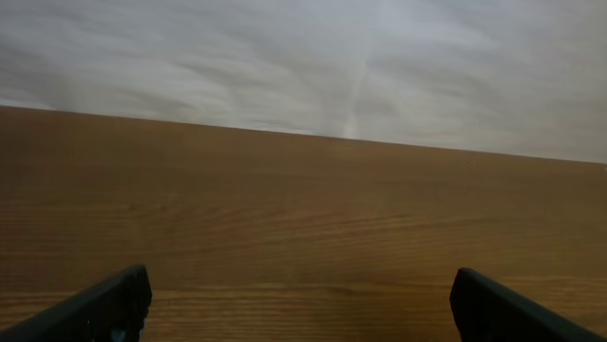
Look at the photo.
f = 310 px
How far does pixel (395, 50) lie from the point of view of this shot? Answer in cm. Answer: approximately 60.9 centimeters
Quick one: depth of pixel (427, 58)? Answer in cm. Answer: approximately 63.0 centimeters
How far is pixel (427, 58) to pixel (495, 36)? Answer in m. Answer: approximately 0.145 meters
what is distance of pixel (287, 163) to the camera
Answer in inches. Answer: approximately 21.3 inches
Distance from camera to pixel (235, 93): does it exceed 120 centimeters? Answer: no
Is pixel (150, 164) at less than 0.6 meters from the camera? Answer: yes
